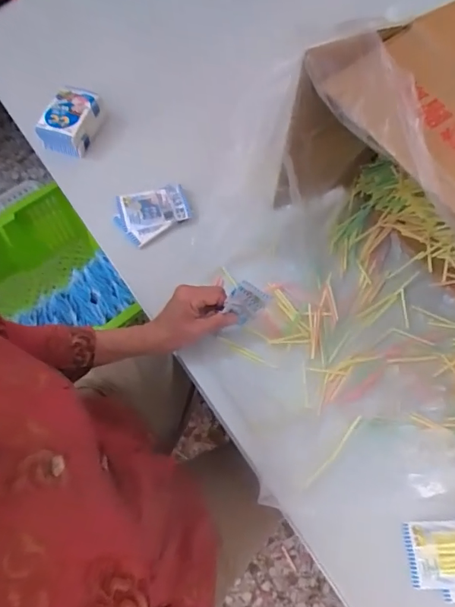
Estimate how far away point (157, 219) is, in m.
0.646
